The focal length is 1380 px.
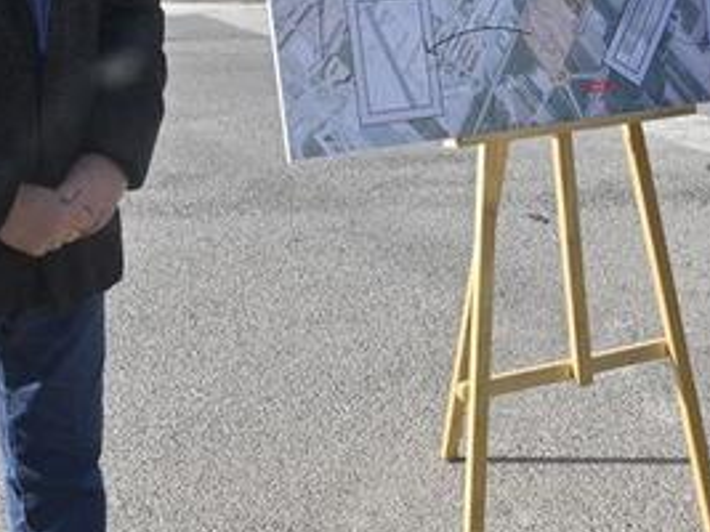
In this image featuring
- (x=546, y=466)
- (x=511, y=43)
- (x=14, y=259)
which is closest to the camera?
(x=14, y=259)

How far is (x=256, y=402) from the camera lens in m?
4.23

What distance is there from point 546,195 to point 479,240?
313 cm

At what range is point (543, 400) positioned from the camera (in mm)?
4274

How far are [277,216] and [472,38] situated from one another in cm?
303

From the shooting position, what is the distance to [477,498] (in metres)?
3.18

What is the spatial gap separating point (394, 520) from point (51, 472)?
1.14 m

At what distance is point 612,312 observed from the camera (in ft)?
16.3

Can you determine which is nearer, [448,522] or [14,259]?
[14,259]

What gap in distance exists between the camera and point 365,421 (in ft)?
13.5

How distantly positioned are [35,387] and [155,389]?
5.67 feet

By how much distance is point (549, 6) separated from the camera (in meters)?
3.12

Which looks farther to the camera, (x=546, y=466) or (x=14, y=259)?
(x=546, y=466)

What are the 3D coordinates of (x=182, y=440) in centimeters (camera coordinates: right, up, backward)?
(-50, -50, -399)

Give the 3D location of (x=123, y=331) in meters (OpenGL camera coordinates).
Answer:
(-0.81, -0.22, -4.78)

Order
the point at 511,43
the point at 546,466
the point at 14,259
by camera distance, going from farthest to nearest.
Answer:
the point at 546,466, the point at 511,43, the point at 14,259

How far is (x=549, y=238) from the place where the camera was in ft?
19.0

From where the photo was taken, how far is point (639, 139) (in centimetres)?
338

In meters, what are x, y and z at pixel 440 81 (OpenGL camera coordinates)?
(0.18, 0.41, -3.02)

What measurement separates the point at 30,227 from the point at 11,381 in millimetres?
440

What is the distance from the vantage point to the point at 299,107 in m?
2.92

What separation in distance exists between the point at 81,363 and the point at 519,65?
46.9 inches

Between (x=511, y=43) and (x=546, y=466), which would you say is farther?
(x=546, y=466)
